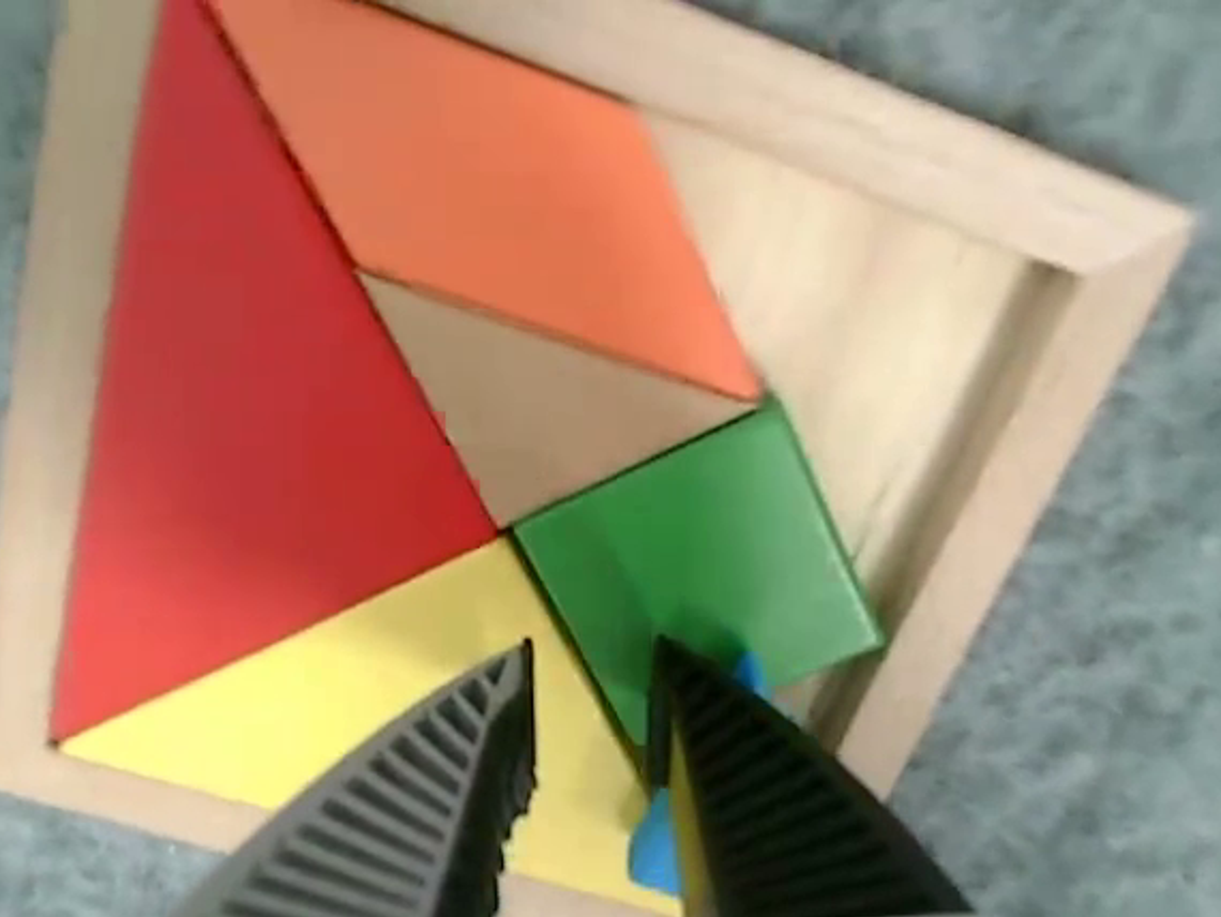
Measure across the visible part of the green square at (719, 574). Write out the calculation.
Real span ~ 3.2 cm
Edges: (576, 645), (830, 520)
Span in the image = sqrt((830 - 576)**2 + (645 - 520)**2) = 283 px
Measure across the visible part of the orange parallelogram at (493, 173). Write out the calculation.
Real span ~ 2.2 cm
Edges: (448, 298), (533, 68)
Span in the image = sqrt((533 - 448)**2 + (298 - 68)**2) = 245 px
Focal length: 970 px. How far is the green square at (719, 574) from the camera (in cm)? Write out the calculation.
Depth = focal length * real span / span in the image = 970 * 3.2 / 283 = 11.0 cm
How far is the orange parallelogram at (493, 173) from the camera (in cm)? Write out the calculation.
Depth = focal length * real span / span in the image = 970 * 2.2 / 245 = 8.7 cm
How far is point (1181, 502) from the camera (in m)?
0.11
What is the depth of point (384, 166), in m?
0.09
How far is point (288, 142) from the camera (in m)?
0.09
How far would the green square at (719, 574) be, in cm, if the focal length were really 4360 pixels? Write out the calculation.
Depth = focal length * real span / span in the image = 4360 * 3.2 / 283 = 49.3 cm
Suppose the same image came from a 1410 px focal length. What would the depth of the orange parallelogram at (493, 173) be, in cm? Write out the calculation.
Depth = focal length * real span / span in the image = 1410 * 2.2 / 245 = 12.7 cm
